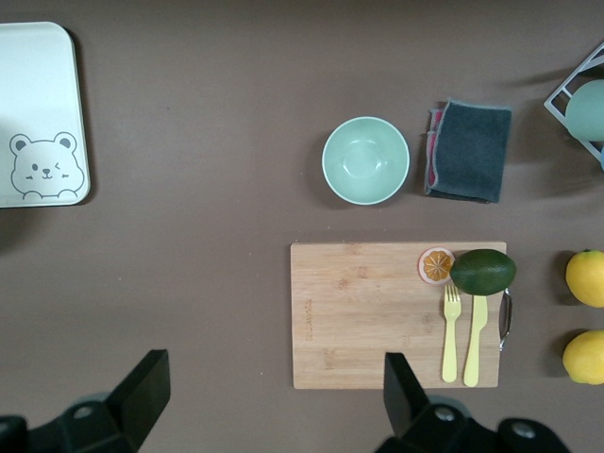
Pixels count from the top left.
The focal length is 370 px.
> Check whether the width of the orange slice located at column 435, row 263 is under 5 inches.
Yes.
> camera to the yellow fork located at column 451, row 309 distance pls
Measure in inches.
22.0 inches.
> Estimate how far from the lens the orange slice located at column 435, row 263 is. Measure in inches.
21.8 inches.
